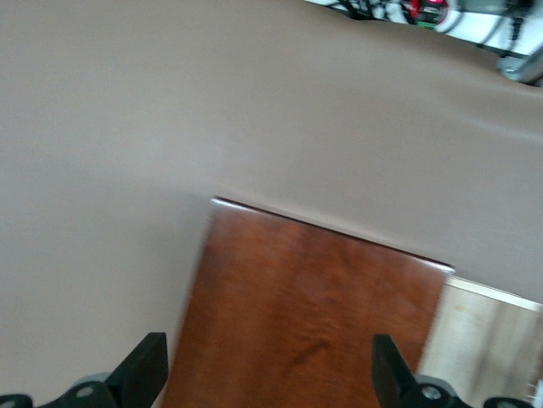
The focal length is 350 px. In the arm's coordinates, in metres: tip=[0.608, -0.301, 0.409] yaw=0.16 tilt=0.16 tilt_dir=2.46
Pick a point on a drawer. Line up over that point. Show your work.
Drawer: pixel (496, 338)
Spot straight below the gripper: (303, 285)
Gap right in the picture ≈ 0.228 m
Gap up in the picture ≈ -0.079 m
Picture right, in the arm's axes = (cos(yaw), sin(yaw)) = (cos(0.16), sin(0.16)) = (0.987, 0.159)
Picture up, in the arm's axes = (-sin(yaw), cos(yaw)) = (-0.159, 0.987)
Move = gap right · picture right + gap up · picture up = 0.228 · (0.987, 0.159) + (-0.079) · (-0.159, 0.987) = (0.238, -0.042) m
Target = tip + move = (0.608, -0.301) + (0.238, -0.042) = (0.846, -0.343) m
Distance to move = √(0.238² + (-0.042)²) = 0.242 m
Lined up before moving (within 0.02 m)? 0.242 ≥ 0.02, so no
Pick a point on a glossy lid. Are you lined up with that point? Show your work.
Glossy lid: pixel (307, 316)
Spot straight below the gripper: (303, 285)
Gap right in the picture ≈ 0.004 m
Gap up in the picture ≈ -0.033 m
Picture right, in the arm's axes = (cos(yaw), sin(yaw)) = (cos(0.16), sin(0.16)) = (0.987, 0.159)
Picture up, in the arm's axes = (-sin(yaw), cos(yaw)) = (-0.159, 0.987)
Move = gap right · picture right + gap up · picture up = 0.004 · (0.987, 0.159) + (-0.033) · (-0.159, 0.987) = (0.009, -0.032) m
Target = tip + move = (0.608, -0.301) + (0.009, -0.032) = (0.617, -0.333) m
Distance to move = √(0.009² + (-0.032)²) = 0.033 m
Lined up (within 0.02 m)? 0.033 ≥ 0.02, so no
